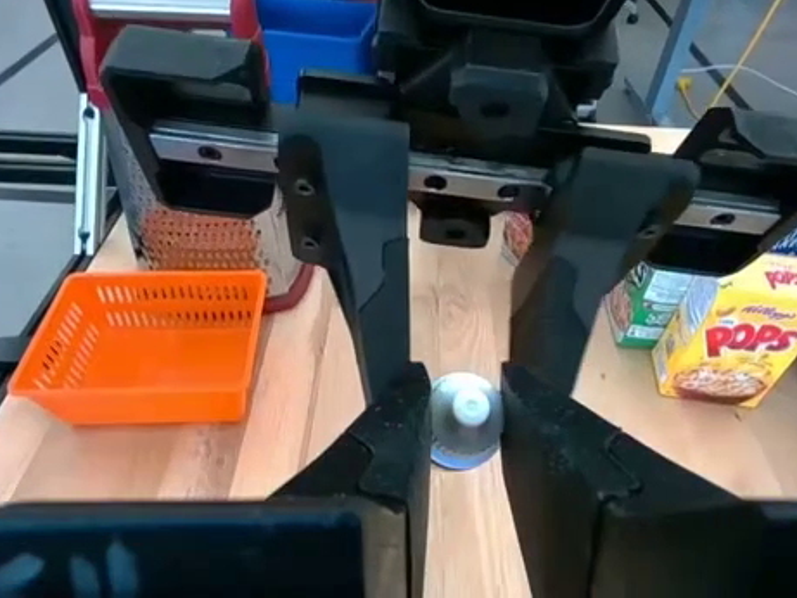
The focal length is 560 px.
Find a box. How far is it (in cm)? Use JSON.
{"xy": [751, 313], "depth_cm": 35.9}
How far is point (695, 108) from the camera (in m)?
2.57
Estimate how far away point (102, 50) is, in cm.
35.9
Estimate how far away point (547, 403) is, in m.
0.08
